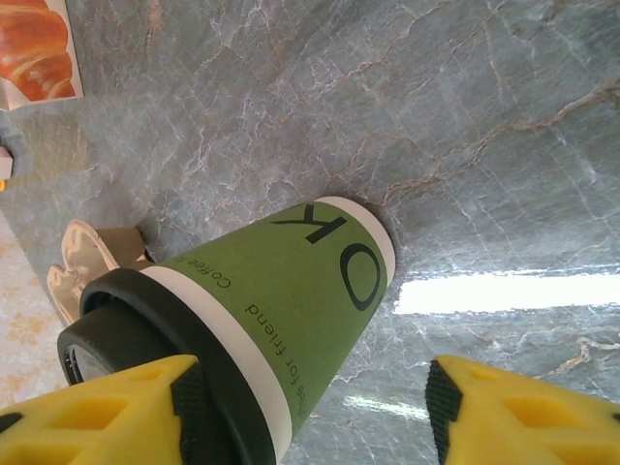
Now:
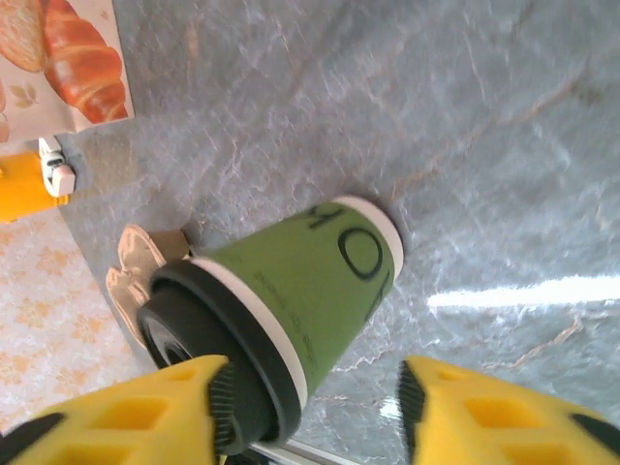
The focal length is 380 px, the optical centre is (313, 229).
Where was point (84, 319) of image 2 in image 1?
[23, 318]
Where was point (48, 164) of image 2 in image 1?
out of view
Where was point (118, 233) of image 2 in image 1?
[63, 227]
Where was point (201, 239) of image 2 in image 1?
[159, 239]
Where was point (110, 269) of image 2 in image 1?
[52, 268]
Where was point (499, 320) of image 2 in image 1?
[496, 345]
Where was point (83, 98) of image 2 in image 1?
[18, 69]
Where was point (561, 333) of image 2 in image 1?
[565, 363]
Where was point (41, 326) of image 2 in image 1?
out of view
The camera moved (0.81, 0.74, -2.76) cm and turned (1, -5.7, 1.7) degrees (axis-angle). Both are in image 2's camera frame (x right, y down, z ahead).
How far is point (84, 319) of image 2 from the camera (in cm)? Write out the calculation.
In image 1: (23, 318)
Lens distortion: small
Without the rotation = (23, 318) rotated by (-1, 5.7, -1.7) degrees = (80, 326)
Disparity in y = 326 - 319 = 7 px, too small to triangulate
Estimated depth: about 71.6 cm
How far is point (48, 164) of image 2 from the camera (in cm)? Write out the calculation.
In image 1: out of view, so can't triangulate
Estimated depth: about 51.9 cm
